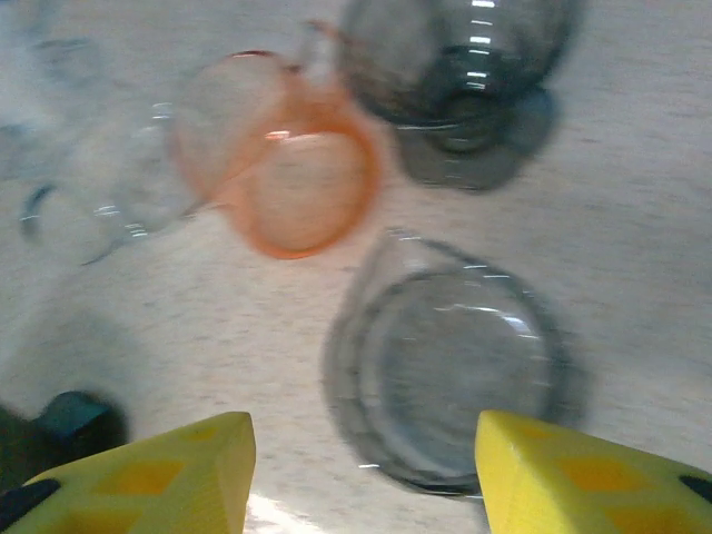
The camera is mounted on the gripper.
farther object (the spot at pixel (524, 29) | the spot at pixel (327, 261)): the spot at pixel (327, 261)
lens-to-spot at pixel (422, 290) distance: 9.7 inches
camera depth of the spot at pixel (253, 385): 10.5 inches
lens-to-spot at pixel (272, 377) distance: 10.4 inches
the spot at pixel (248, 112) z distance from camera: 10.9 inches
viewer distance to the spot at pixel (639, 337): 8.0 inches
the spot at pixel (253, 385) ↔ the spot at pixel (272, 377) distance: 0.5 inches
